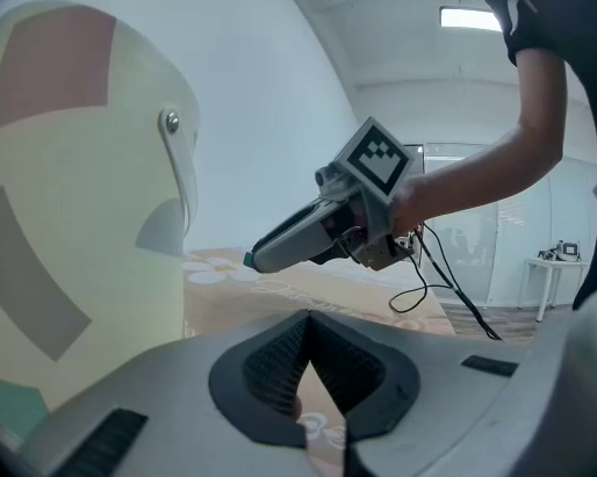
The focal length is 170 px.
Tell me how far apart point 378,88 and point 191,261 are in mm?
3315

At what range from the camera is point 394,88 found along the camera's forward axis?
1.932m

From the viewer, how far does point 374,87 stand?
206.6cm

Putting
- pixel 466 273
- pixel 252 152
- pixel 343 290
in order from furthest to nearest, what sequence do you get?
pixel 466 273, pixel 252 152, pixel 343 290

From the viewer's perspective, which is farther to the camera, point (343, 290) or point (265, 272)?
point (343, 290)

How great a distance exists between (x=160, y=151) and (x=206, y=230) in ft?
1.728

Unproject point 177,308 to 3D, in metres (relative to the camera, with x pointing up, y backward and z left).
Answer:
(-0.049, -0.106, 0.083)

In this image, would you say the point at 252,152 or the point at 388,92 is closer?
the point at 252,152

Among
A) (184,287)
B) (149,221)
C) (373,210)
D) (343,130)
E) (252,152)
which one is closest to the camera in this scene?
(149,221)

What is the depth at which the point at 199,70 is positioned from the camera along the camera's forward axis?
0.371 metres

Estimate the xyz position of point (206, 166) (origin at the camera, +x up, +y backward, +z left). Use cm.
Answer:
(22.2, -49.6, 29.6)

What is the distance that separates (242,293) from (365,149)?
0.252 m

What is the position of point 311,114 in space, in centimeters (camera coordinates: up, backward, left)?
(81.7, -98.5, -7.9)

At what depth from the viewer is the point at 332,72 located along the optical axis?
1.186 m

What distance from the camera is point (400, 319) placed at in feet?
0.664

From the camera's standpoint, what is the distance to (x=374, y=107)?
2174 millimetres

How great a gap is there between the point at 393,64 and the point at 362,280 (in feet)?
10.031

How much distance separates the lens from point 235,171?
596mm

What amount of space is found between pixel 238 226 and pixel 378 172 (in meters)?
0.592

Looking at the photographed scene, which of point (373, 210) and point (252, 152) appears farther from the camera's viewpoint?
point (252, 152)

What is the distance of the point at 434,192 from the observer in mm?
175

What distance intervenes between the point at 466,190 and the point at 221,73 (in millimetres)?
764

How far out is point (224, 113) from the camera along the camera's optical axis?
499 mm
